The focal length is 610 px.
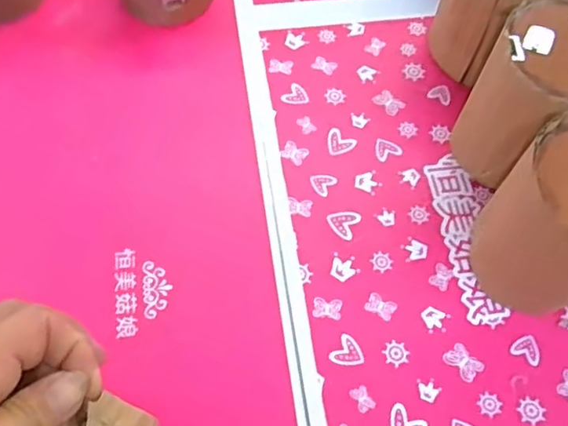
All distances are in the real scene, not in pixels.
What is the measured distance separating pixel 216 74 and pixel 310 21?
0.093 metres

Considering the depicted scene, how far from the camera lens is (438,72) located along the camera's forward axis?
487 millimetres

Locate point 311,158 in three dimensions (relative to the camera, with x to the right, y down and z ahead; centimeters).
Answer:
(2.0, -4.0, 44.5)

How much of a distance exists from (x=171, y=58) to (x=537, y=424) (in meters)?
0.363

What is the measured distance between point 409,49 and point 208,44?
0.531ft

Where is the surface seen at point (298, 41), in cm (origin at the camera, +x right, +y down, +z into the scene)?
(1.1, -13.8, 49.4)

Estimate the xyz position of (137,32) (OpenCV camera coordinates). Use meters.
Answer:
(-0.120, -0.147, 0.494)

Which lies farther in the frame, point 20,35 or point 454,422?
point 20,35

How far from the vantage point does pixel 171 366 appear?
37.4 centimetres

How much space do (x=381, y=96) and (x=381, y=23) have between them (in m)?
0.075

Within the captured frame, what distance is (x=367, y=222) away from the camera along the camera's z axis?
0.425 m

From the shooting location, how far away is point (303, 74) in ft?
1.575

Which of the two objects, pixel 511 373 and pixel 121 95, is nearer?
pixel 511 373

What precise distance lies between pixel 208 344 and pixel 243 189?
0.112 metres

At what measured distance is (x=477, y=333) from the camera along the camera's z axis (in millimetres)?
394

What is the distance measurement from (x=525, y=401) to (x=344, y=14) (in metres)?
0.321

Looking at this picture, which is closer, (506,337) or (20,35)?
(506,337)

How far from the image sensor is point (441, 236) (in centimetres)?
42.4

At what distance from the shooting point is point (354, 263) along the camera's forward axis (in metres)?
0.410

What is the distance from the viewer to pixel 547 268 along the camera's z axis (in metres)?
0.352

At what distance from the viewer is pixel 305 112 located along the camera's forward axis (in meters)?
0.462
